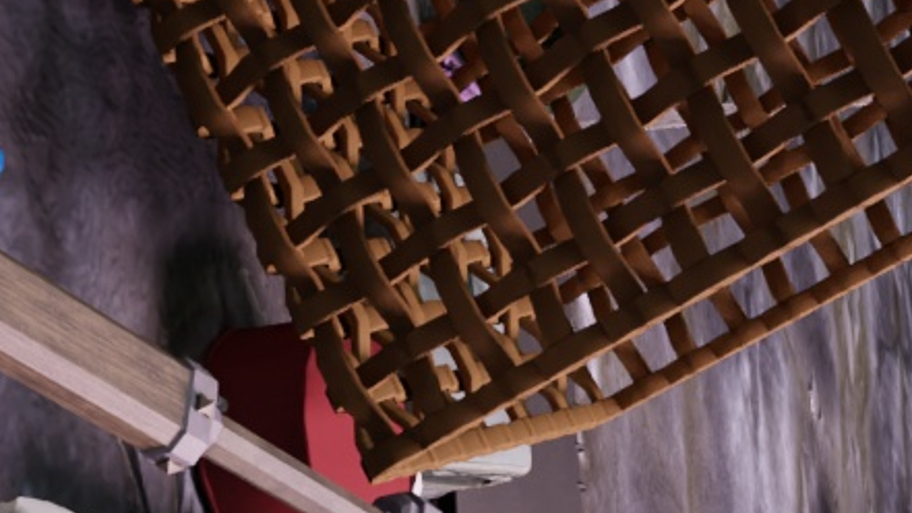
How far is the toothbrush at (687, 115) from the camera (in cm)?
87.9
